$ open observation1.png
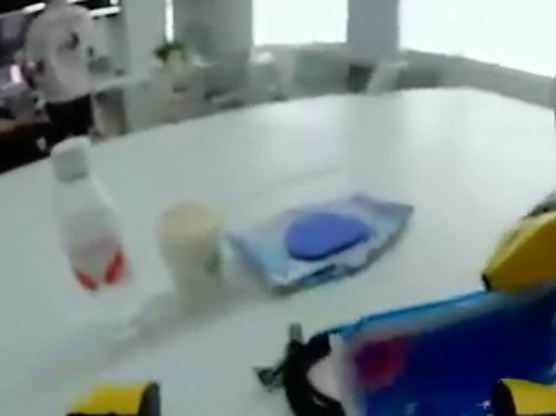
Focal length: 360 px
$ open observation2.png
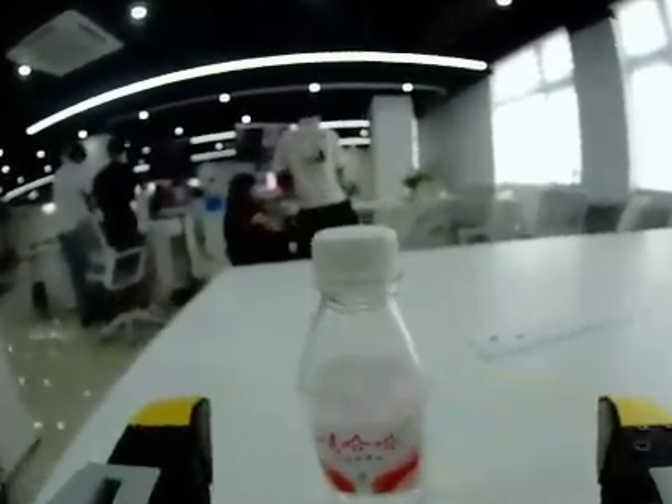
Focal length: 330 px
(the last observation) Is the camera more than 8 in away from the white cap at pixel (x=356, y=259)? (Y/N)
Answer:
N
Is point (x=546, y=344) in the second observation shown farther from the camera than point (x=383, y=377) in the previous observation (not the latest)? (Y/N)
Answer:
Y
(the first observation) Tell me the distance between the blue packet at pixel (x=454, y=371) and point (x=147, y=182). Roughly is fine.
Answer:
Around 24 in
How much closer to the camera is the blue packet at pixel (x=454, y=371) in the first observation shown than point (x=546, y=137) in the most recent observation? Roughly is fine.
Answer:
111 in
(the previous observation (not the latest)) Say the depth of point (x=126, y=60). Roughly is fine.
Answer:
Around 188 in
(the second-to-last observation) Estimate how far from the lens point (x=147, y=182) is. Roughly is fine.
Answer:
Around 25 in
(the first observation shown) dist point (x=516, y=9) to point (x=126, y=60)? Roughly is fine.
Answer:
Around 195 in
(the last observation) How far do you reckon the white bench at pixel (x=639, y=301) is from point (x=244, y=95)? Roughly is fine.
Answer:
Around 210 in
